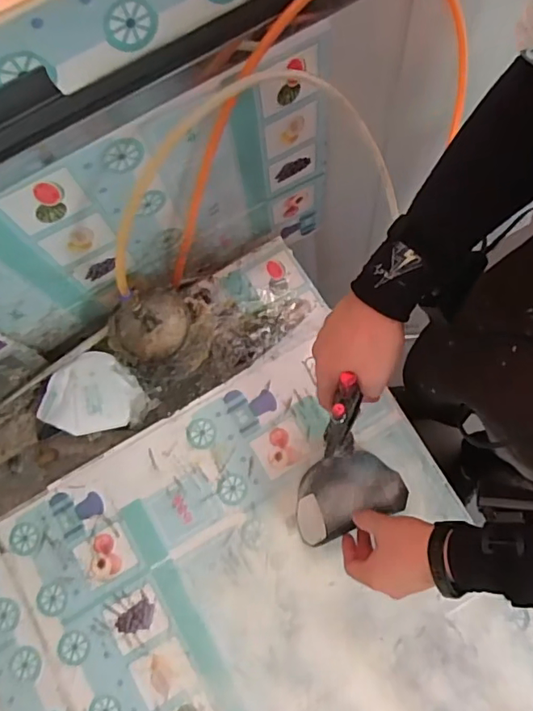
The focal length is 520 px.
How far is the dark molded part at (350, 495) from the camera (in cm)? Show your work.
Opposite edges: (297, 525), (404, 481)
Actual size ≈ 14.6 cm
Apparent size = √((404 - 297)² + (525 - 481)²) = 116 px
Depth = focal length × actual size / apparent size = 520 × 14.6 / 116 = 65.4 cm
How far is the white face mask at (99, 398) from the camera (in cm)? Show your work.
Opposite edges: (41, 400), (149, 400)
Actual size ≈ 14.6 cm
Apparent size = 149 - 41 = 108 px
Depth = focal length × actual size / apparent size = 520 × 14.6 / 108 = 70.3 cm
